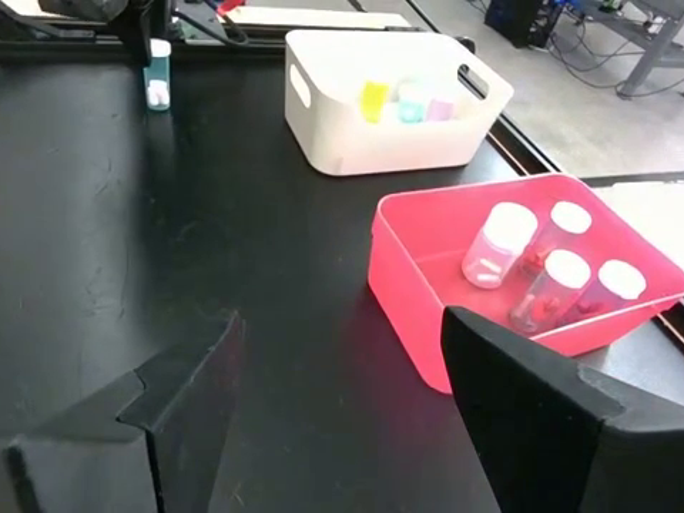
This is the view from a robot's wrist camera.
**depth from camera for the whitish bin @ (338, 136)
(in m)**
Approx. 0.401m.

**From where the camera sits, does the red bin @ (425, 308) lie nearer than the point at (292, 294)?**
Yes.

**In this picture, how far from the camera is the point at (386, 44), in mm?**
Approx. 484mm.

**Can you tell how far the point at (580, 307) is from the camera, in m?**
Approx. 0.336m.

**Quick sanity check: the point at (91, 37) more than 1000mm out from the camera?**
No.

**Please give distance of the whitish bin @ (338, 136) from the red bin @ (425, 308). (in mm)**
Approx. 191mm.

